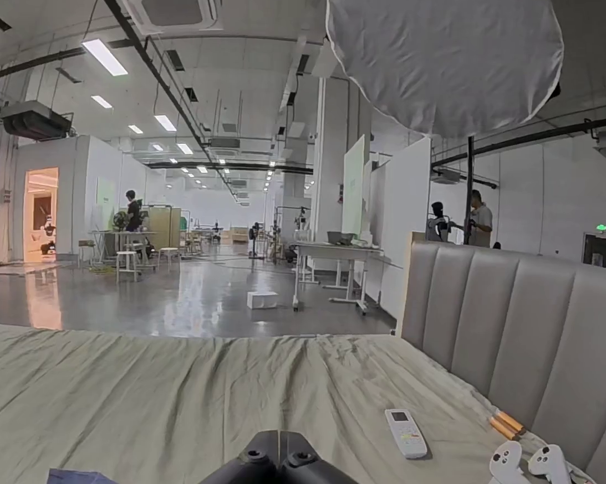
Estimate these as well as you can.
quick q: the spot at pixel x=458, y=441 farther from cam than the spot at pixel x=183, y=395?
no
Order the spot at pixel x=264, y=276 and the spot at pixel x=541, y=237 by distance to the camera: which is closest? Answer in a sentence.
Of the spot at pixel x=264, y=276 and the spot at pixel x=541, y=237, the one in front from the camera's view is the spot at pixel x=264, y=276.
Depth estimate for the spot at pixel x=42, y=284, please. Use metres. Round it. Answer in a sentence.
The camera's distance to the spot at pixel x=42, y=284 comes out to 3.7 metres.
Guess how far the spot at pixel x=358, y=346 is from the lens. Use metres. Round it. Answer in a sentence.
Measured from the camera, the spot at pixel x=358, y=346 is 1.0 metres away.
